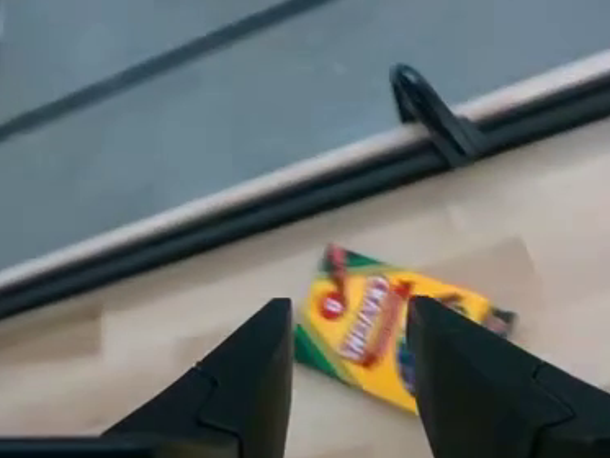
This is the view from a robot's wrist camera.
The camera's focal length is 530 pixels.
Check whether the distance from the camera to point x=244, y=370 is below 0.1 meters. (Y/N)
Y
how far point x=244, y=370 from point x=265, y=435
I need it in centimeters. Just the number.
1.0
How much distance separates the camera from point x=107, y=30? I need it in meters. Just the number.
1.867
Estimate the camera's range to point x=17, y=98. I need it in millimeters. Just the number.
1890
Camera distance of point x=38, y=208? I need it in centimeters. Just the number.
164.5
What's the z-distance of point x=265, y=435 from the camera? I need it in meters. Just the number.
0.074
